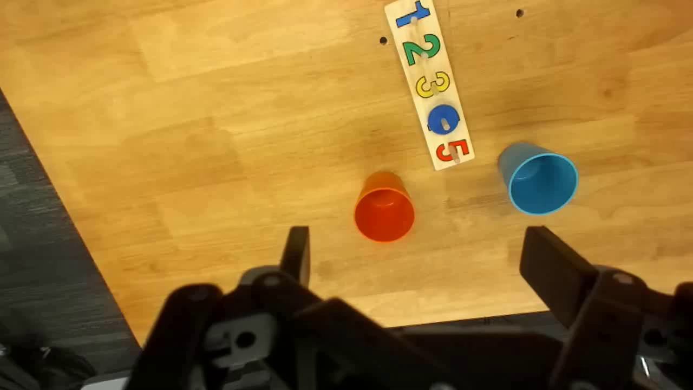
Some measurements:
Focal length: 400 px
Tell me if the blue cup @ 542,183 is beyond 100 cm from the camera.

No.

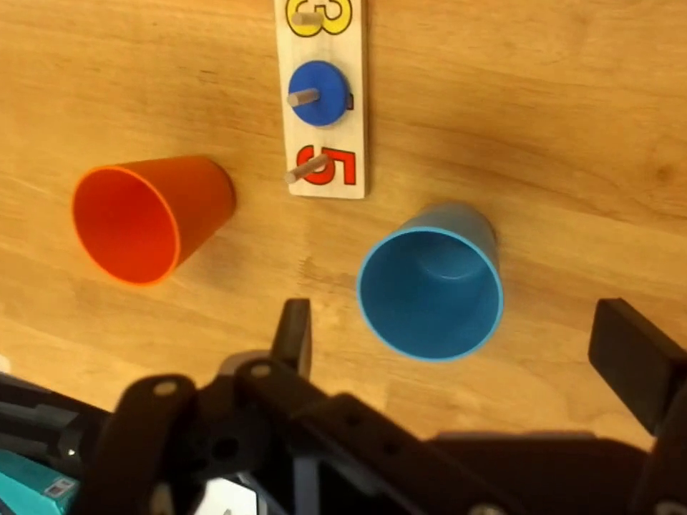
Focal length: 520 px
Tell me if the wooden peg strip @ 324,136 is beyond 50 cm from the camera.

No.

